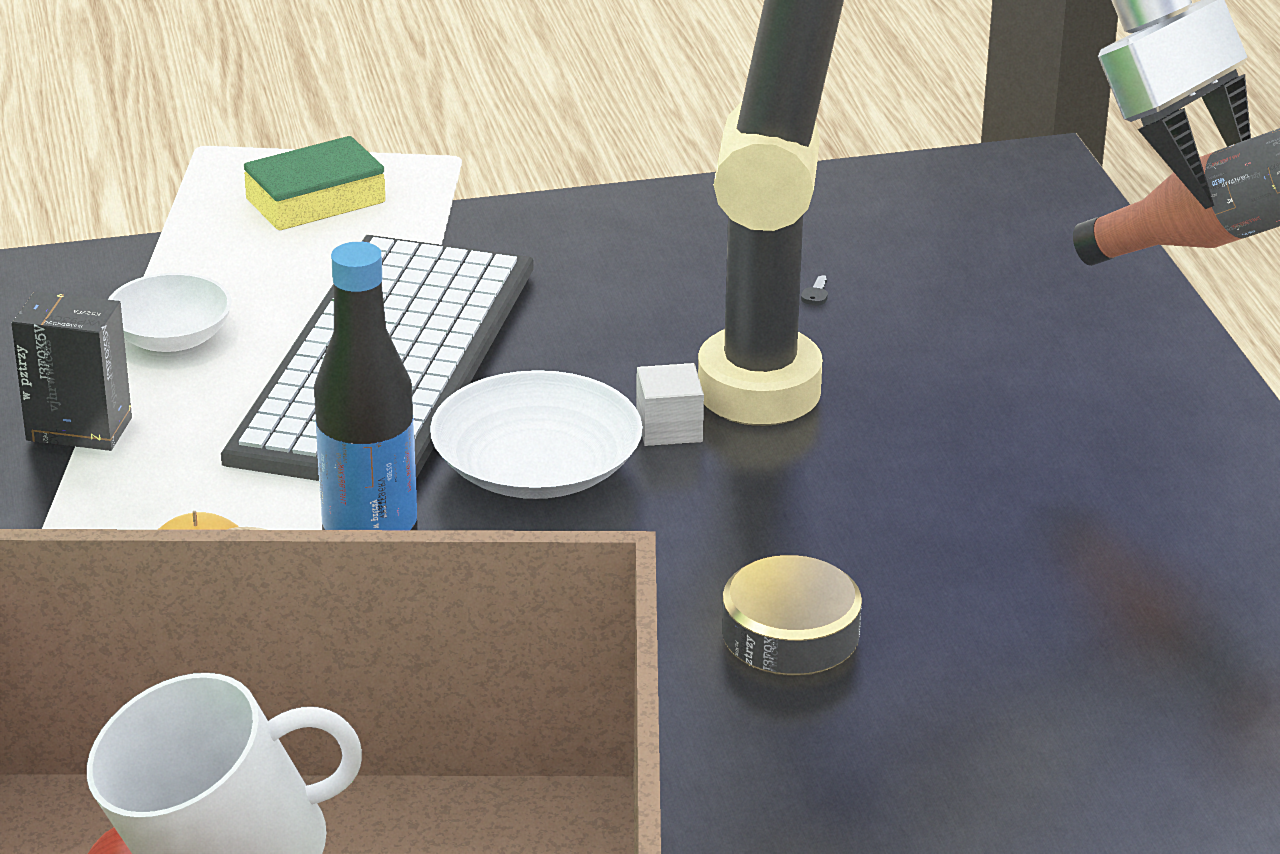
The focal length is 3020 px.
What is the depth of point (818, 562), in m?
1.878
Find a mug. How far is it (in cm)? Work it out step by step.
Position in the image: (194, 754)
Opposite edges: (88, 763), (360, 763)
Span in pixels = 360 − 88 = 272 px
Actual span ≈ 13.5 cm
Depth = focal length × actual span ÷ span in pixels = 3020 × 13.5 ÷ 272 = 149.9 cm
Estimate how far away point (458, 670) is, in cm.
171.1
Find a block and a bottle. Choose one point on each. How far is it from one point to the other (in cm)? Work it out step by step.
Block: at (670, 404), depth ≈ 203.0 cm
Bottle: at (1182, 215), depth ≈ 196.8 cm
Gap across the image ≈ 35.5 cm
Depth gap = 203.0 − 196.8 = 6.2 cm
Total distance = √(gap across the image² + depth gap²) = √(35.5² + 6.2²) = 36.0 cm
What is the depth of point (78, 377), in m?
2.003
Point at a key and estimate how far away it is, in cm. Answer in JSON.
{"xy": [815, 292], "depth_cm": 221.1}
